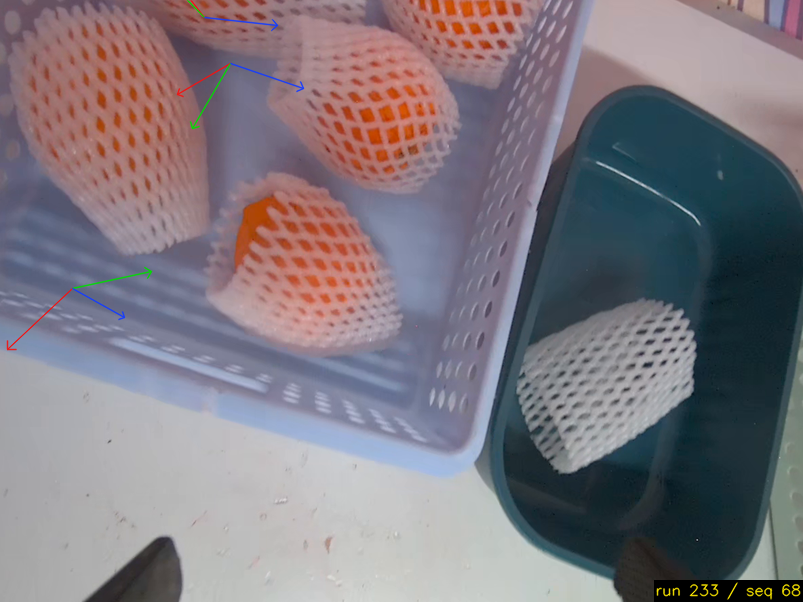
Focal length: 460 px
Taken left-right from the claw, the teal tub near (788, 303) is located 23.1 cm to the right.
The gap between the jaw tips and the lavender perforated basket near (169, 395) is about 11.4 cm.
